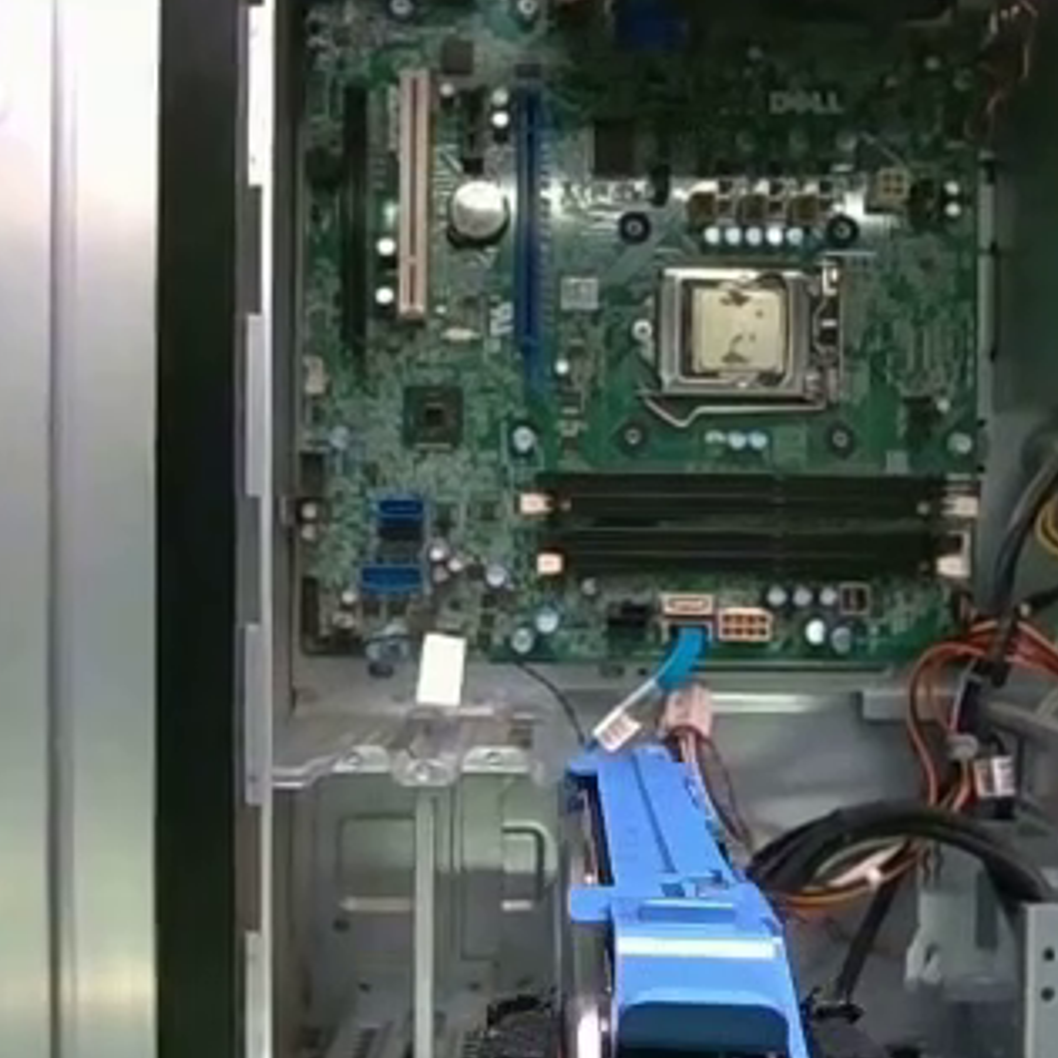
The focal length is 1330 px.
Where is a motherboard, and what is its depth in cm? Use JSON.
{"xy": [643, 287], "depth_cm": 48.4}
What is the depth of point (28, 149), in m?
0.496
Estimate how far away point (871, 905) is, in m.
0.493
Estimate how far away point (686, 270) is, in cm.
48.1
